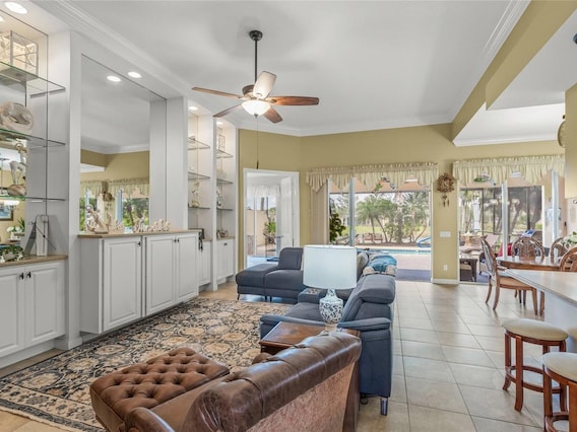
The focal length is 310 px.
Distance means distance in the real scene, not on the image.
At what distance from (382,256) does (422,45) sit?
271cm

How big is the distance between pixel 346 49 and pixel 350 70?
564 millimetres

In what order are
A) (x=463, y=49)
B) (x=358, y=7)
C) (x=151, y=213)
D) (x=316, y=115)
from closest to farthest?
(x=358, y=7) → (x=463, y=49) → (x=151, y=213) → (x=316, y=115)

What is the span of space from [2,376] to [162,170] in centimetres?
313

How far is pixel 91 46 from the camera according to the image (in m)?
3.45

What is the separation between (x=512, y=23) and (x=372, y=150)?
3.67 meters

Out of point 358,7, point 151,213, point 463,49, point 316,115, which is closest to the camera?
point 358,7

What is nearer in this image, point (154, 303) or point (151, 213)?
point (154, 303)

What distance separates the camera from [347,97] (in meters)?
5.35

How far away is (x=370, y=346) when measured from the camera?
2067 millimetres

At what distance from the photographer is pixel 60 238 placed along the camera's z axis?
3229mm

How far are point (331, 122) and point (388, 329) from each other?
17.8 feet

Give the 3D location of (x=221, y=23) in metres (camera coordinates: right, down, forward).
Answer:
(-0.71, -2.07, 3.31)

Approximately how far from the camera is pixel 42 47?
3.29 m

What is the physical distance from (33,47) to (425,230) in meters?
6.98

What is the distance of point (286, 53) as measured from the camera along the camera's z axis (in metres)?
3.88

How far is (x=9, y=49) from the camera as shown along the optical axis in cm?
295

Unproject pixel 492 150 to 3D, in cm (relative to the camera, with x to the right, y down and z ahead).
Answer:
(398, -128, 594)

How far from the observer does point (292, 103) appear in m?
3.70

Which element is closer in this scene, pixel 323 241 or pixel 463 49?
pixel 463 49

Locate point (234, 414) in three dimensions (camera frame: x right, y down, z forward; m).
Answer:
(-0.14, 0.50, 0.77)

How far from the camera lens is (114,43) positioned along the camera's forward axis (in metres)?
3.58

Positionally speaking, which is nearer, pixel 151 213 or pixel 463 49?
pixel 463 49
